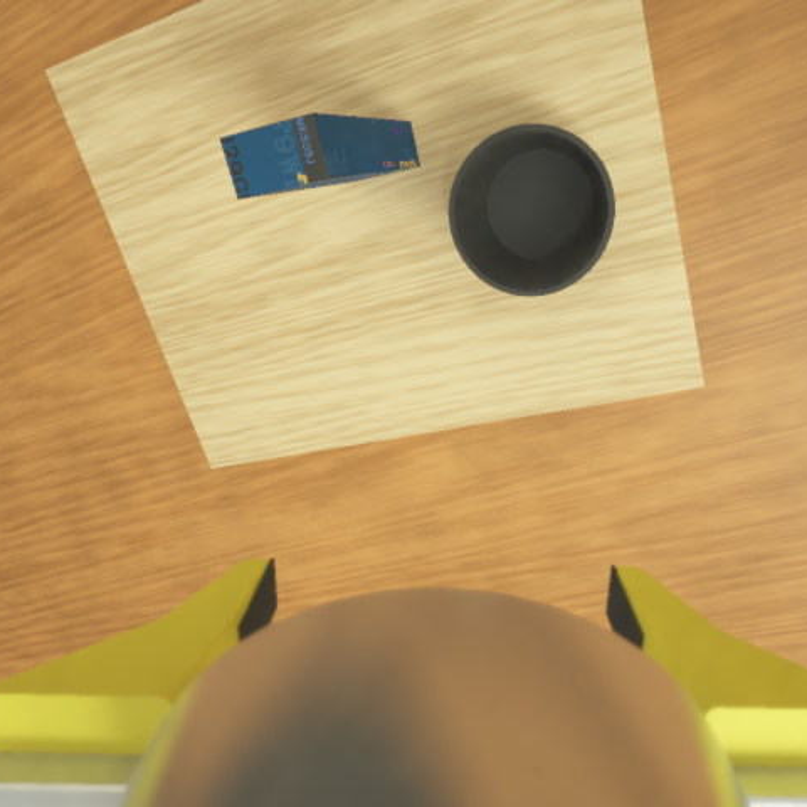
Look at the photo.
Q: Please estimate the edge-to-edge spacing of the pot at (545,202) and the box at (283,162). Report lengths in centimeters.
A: 3.8
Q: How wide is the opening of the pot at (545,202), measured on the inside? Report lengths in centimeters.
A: 9.5
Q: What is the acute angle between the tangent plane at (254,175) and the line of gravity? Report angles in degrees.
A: 90
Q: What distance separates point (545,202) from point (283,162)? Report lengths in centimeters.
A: 19.5
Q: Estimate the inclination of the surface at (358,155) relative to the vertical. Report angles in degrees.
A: 0
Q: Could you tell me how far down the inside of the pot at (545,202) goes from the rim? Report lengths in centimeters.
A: 5.4
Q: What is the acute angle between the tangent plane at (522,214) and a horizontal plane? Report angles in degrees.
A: 0
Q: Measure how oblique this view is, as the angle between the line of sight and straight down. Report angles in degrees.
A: 28
